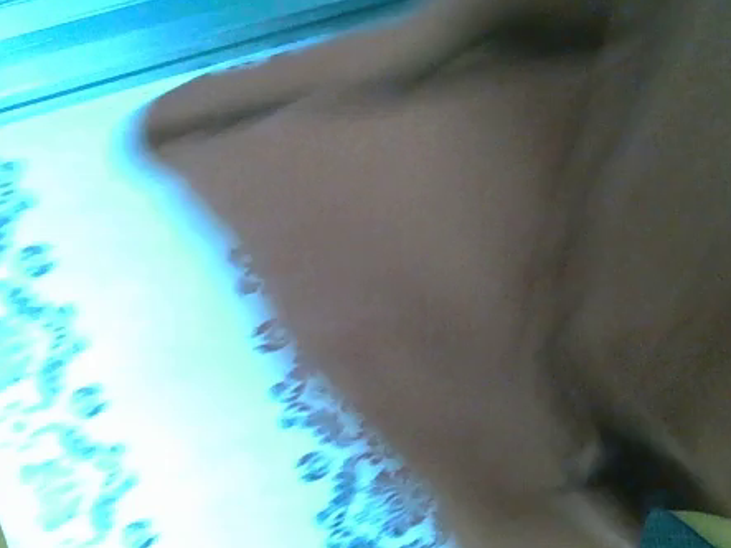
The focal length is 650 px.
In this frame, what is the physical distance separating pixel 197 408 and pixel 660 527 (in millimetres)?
205

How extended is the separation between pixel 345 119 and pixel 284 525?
6.78 inches

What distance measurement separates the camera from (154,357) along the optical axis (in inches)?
10.15

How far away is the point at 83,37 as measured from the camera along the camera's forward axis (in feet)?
0.772

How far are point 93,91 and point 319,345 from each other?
134 millimetres

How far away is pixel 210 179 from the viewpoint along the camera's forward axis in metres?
0.256

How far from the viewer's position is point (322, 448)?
0.277m

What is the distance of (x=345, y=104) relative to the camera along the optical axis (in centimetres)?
26.5

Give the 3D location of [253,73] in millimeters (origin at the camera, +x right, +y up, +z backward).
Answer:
(-44, 79, -256)

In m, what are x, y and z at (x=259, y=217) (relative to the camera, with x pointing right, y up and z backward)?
(-0.043, 0.023, -0.260)

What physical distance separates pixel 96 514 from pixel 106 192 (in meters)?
0.129

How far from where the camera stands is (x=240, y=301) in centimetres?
26.8

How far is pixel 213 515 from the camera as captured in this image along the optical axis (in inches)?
10.39

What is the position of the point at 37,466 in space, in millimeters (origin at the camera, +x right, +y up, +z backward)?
(-129, -75, -243)

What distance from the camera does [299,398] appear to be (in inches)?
10.82

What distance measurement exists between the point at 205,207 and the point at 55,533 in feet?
0.470

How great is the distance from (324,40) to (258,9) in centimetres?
2.8

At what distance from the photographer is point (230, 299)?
0.875ft
